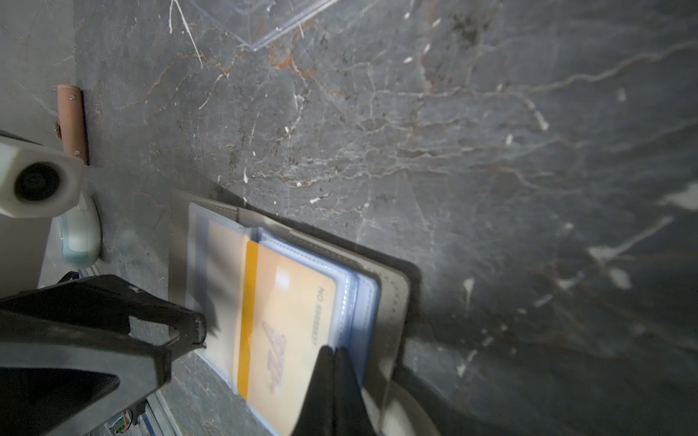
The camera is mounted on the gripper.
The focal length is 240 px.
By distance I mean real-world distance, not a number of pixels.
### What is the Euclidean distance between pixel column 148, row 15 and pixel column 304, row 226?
9.0 inches

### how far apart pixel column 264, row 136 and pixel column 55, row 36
22.0 inches

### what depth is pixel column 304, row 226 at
4.6 inches

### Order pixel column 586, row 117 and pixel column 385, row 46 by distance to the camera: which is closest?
Pixel column 586, row 117

